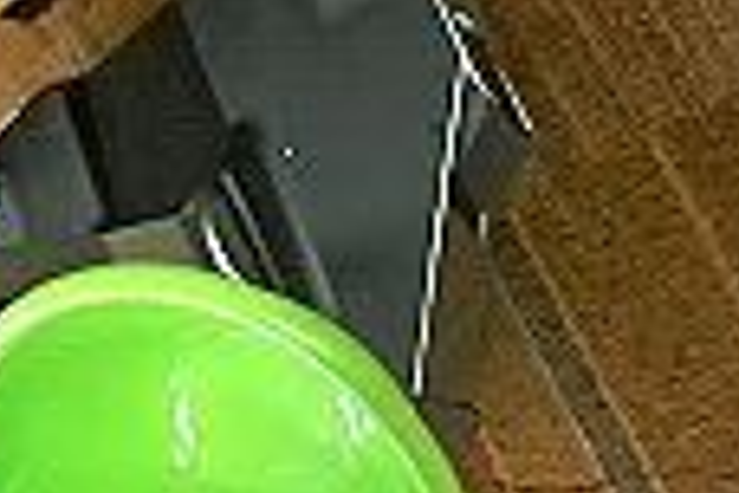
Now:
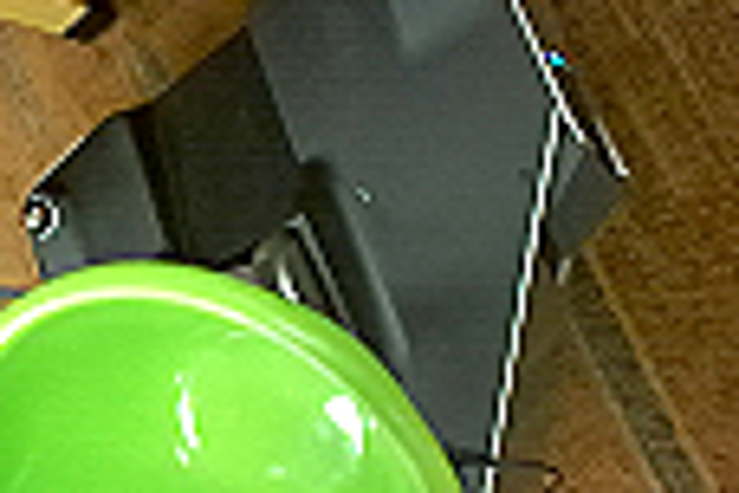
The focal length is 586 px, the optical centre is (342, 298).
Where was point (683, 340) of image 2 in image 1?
[601, 296]
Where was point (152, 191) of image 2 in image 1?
[87, 159]
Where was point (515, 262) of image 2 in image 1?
[428, 209]
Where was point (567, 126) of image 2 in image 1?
[469, 78]
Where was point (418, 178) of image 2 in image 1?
[338, 135]
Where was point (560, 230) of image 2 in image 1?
[474, 184]
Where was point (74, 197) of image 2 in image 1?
[10, 170]
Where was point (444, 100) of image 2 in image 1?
[359, 60]
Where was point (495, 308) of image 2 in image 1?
[413, 253]
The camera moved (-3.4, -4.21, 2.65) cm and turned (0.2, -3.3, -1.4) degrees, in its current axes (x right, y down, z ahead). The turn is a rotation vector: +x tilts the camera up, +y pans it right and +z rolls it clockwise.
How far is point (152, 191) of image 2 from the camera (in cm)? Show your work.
Same point in image 1: (87, 159)
Lens distortion: small
Corrected for the turn = (87, 159) rotated by (-0.2, 3.3, 1.4) degrees = (130, 159)
Disparity in y = 159 − 191 = -32 px
Pixels from centre = 159 − 298 = -139 px
Depth = (focal length × move down − pixels from centre × move ahead) / disparity = (586 × (-4.21) − (-139) × 2.65) / (-32) = (-2467.06 − (-368.35)) / (-32) = -2098.71 / (-32) = 65.6 cm
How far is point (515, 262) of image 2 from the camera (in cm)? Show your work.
Same point in image 1: (428, 209)
Lens distortion: small
Corrected for the turn = (428, 209) rotated by (-0.2, 3.3, 1.4) degrees = (465, 213)
Disparity in x = 465 − 515 = -50 px
Pixels from centre = 465 − 342 = 123 px
Depth = (focal length × move right − pixels from centre × move ahead) / disparity = (586 × (-3.4) − 123 × 2.65) / (-50) = (-1992.4 − 325.95) / (-50) = -2318.35 / (-50) = 46.4 cm
